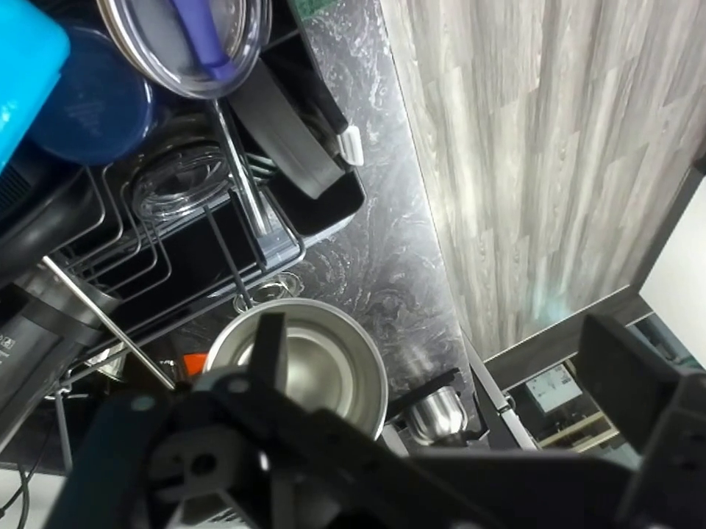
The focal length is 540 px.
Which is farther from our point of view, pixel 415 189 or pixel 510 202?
pixel 510 202

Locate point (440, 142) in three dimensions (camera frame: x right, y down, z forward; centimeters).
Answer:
(35.2, -49.0, 218.6)

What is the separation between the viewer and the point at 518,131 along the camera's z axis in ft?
7.818

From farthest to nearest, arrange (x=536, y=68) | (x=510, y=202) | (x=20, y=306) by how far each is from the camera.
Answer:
(x=510, y=202), (x=536, y=68), (x=20, y=306)

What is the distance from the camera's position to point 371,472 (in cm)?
8.3

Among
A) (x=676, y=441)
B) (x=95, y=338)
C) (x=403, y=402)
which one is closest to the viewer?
(x=676, y=441)

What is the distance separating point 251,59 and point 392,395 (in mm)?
1358

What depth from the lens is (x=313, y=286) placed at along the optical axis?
0.807 meters

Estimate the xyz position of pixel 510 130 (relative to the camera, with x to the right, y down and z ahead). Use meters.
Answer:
(0.672, -0.576, 2.342)

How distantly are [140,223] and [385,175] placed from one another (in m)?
0.312

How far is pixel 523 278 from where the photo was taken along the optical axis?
4032 mm

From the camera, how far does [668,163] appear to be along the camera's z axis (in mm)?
3352

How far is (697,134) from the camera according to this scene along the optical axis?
320.1 cm

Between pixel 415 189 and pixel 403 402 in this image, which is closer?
pixel 415 189

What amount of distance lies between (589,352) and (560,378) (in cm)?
580.8

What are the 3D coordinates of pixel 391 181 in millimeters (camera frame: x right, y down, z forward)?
(48, -103, 673)

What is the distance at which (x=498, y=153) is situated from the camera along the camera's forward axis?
96.80 inches

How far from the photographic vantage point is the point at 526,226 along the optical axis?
10.764 ft

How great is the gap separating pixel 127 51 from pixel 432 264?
0.757 metres

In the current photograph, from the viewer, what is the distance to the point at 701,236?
3846 millimetres

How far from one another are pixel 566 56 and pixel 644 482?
2311 millimetres

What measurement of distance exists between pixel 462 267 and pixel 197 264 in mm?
3045

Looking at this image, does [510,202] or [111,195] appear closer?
[111,195]
